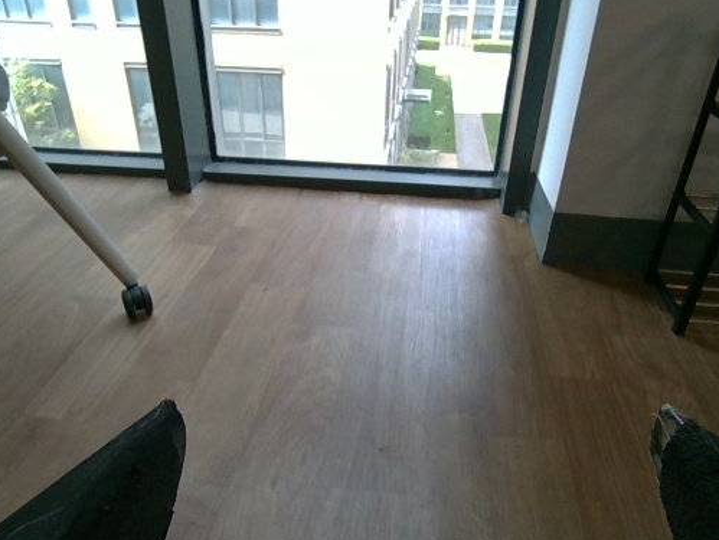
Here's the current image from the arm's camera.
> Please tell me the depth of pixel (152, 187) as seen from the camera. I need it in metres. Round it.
About 1.50 m
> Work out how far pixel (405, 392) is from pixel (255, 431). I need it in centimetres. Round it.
About 21 cm
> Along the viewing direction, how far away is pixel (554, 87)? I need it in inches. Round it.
About 49 in
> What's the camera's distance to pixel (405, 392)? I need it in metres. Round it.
About 0.81 m
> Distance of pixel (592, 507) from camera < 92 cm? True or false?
True
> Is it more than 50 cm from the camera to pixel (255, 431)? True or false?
True
